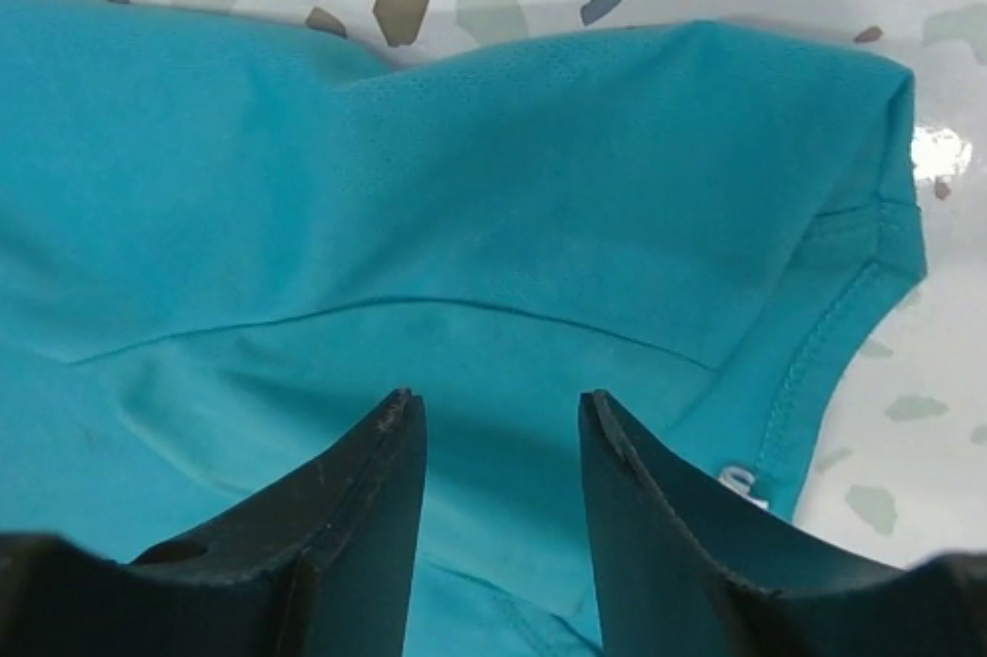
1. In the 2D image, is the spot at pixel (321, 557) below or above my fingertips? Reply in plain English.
In the 2D image, the spot at pixel (321, 557) is below the fingertips.
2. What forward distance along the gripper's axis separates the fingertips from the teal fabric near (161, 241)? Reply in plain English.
Ignoring sideways offset, the teal fabric is ahead of the fingertips along the approach axis by 6.4 centimeters.
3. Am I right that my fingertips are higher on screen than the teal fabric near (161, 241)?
No.
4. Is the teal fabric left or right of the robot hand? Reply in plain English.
The teal fabric is positioned to the gripper's left.
